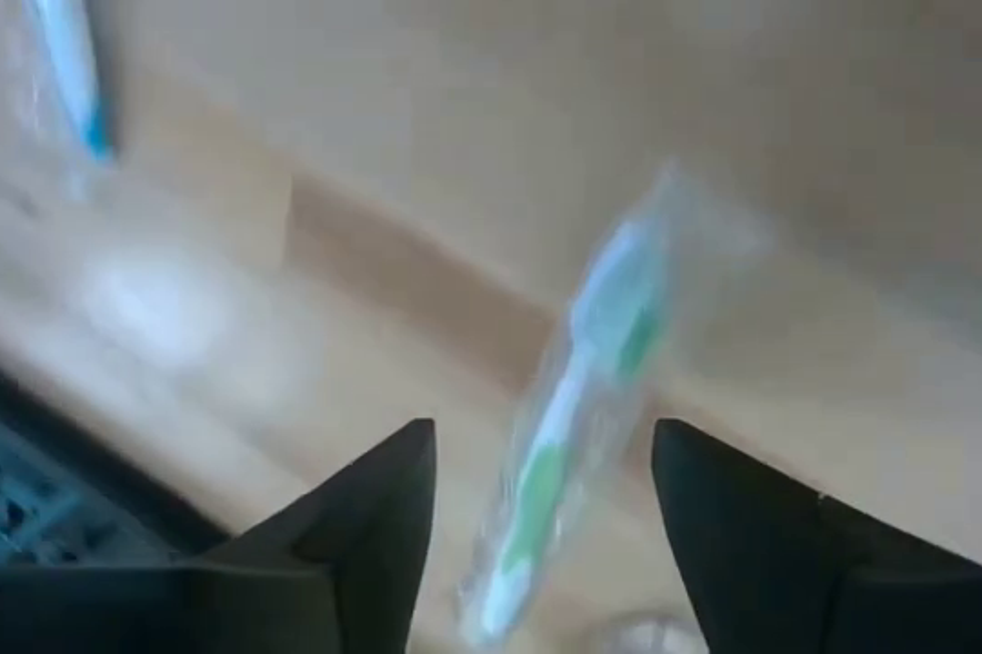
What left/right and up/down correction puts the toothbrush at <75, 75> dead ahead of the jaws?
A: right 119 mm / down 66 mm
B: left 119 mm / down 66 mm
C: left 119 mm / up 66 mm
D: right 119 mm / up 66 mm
C
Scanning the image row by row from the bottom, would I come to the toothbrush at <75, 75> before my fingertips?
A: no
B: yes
A
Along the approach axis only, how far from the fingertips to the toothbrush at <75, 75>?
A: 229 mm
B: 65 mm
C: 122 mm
B
